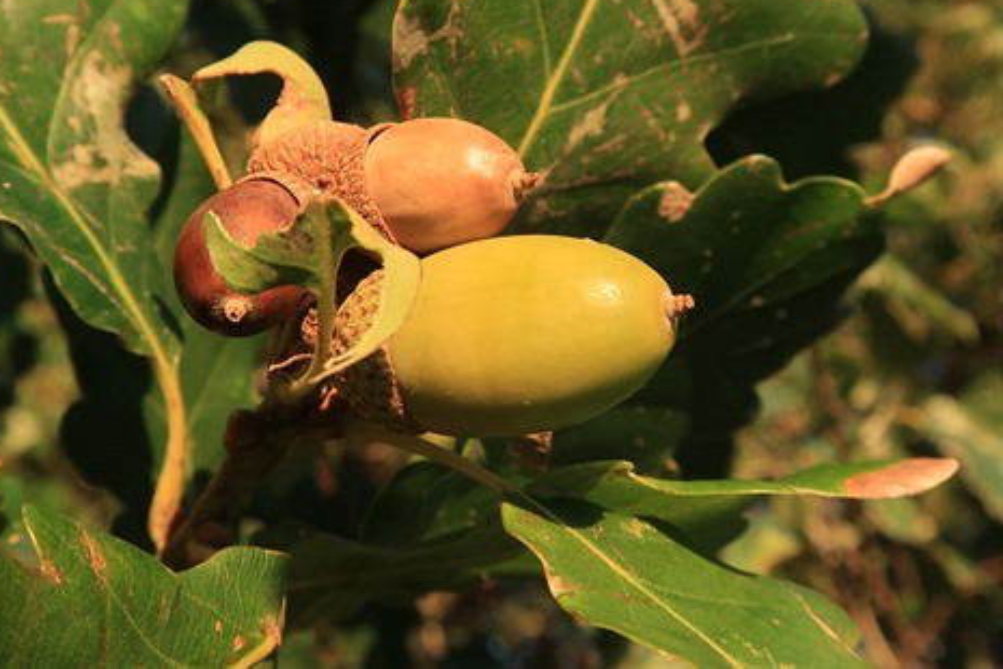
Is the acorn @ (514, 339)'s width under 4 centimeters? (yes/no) Yes
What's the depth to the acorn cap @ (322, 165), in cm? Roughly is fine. 22 centimeters
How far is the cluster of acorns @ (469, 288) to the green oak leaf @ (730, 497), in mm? 50 millimeters
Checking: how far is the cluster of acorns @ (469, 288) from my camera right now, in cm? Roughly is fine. 21 centimeters
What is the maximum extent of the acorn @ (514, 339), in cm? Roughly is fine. 3 centimeters
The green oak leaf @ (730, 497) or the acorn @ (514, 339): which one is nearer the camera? The acorn
